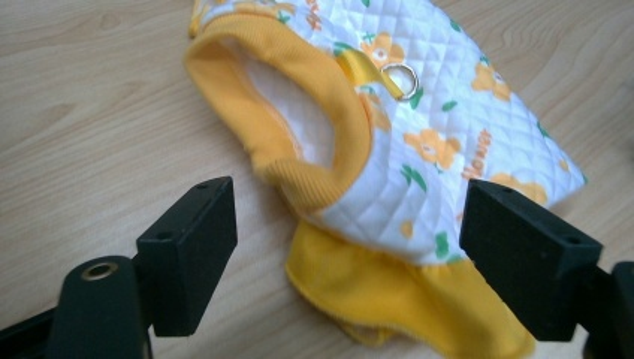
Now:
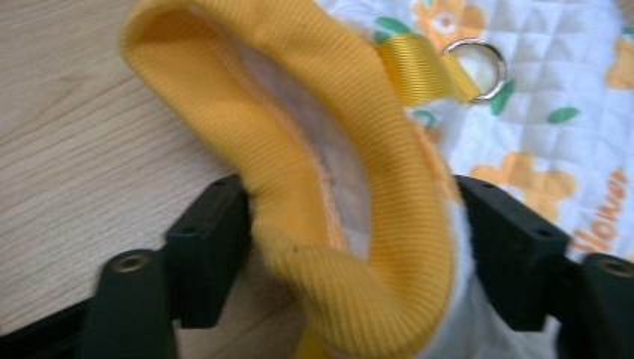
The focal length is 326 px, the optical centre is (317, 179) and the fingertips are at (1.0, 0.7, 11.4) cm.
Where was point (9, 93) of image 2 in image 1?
[92, 92]
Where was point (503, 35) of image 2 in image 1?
[415, 61]
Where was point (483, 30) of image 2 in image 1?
[403, 59]
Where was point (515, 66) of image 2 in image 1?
[422, 80]
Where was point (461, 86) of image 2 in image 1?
[391, 88]
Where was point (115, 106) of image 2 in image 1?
[164, 101]
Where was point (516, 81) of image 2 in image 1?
[424, 88]
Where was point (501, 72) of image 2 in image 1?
[415, 83]
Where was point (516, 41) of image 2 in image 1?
[422, 65]
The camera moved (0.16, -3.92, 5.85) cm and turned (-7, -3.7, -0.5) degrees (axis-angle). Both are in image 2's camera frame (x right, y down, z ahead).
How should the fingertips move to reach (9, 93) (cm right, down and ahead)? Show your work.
In image 1: (92, 92)
Lens distortion: small
Corrected for the turn = (92, 92) rotated by (7, 3.7, 0.5) degrees = (114, 50)
Disparity in x = 114 - 9 = 105 px
Pixels from centre = 114 - 317 = -203 px
Depth = (focal length × move right - pixels from centre × move ahead) / disparity = (326 × 0.16 - (-203) × 5.85) / 105 = (52.16 - (-1187.55)) / 105 = 1239.71 / 105 = 11.8 cm
Right of the camera = (x - centre x) × depth / focal length = (9 - 317) × 11.8 / 326 = -11.1 cm
Down from the camera = (y - centre y) × depth / focal length = (93 - 179) × 11.8 / 326 = -3.1 cm
Offset = (right, down, depth) - fingertips = (-11.1, -3.1, 11.8) - (1.0, 0.7, 11.4) = (-12.1, -3.8, 0.4) cm
Between the fingers? no
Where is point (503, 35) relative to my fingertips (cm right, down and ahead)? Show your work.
In image 1: (415, 61)
Lens distortion: small
Corrected for the turn = (415, 61) rotated by (7, 3.7, 0.5) degrees = (446, 11)
Disparity in x = 446 - 503 = -57 px
Pixels from centre = 446 - 317 = 129 px
Depth = (focal length × move right - pixels from centre × move ahead) / disparity = (326 × 0.16 - 129 × 5.85) / (-57) = (52.16 - 754.65) / (-57) = -702.49 / (-57) = 12.3 cm
Right of the camera = (x - centre x) × depth / focal length = (503 - 317) × 12.3 / 326 = 7.0 cm
Down from the camera = (y - centre y) × depth / focal length = (35 - 179) × 12.3 / 326 = -5.4 cm
Offset = (right, down, depth) - fingertips = (7.0, -5.4, 12.3) - (1.0, 0.7, 11.4) = (6.0, -6.1, 0.9) cm
Between the fingers? no
